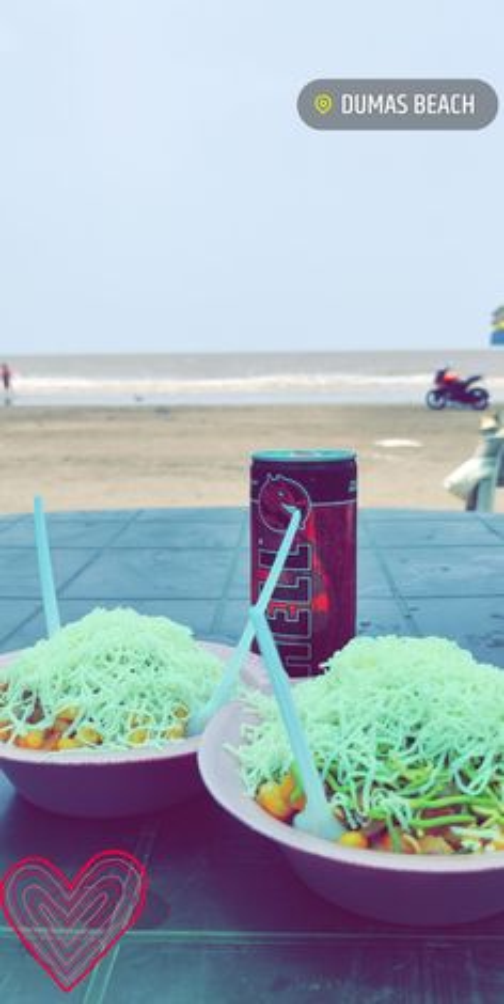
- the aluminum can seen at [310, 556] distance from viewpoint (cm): 76.9
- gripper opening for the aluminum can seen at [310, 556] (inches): 2.1
